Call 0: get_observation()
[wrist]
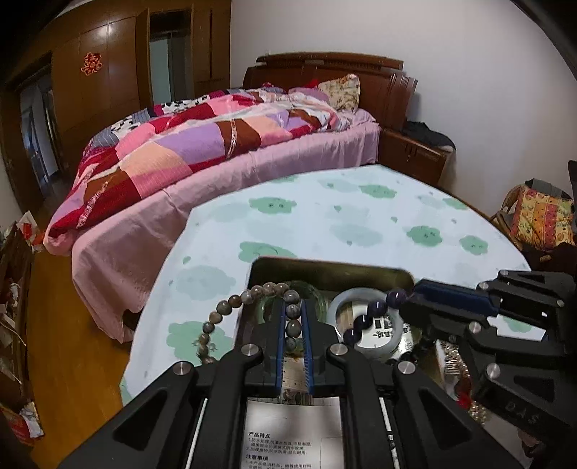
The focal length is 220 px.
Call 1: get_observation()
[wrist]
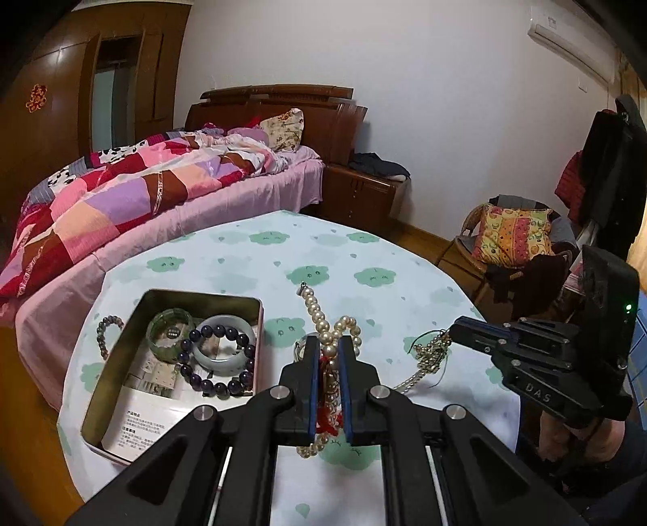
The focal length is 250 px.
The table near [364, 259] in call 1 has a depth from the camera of 44 centimeters.
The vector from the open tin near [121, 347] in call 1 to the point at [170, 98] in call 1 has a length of 379 centimeters.
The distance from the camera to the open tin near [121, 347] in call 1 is 18 centimeters.
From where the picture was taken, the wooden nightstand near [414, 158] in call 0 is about 131 centimeters away.
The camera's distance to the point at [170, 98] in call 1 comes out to 223 centimeters.
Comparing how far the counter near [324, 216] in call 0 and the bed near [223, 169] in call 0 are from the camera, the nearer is the counter.
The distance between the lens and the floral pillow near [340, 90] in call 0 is 140 centimeters.
